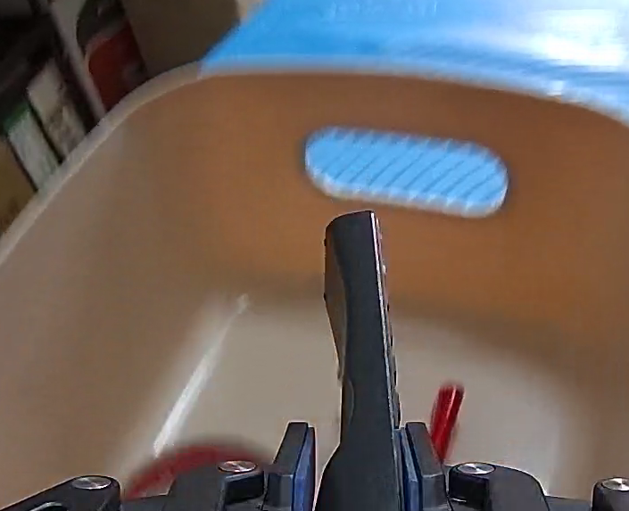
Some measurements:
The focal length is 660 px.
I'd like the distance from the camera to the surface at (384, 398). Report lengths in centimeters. Roughly 12.2cm.
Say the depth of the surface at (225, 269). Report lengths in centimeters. About 31.1cm from the camera.
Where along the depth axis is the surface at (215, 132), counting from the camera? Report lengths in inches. About 10.4in from the camera.
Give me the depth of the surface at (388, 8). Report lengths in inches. 19.3in or so.
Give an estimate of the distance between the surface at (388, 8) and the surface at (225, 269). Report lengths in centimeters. My estimate is 28.4cm.
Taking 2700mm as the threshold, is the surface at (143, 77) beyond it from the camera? No
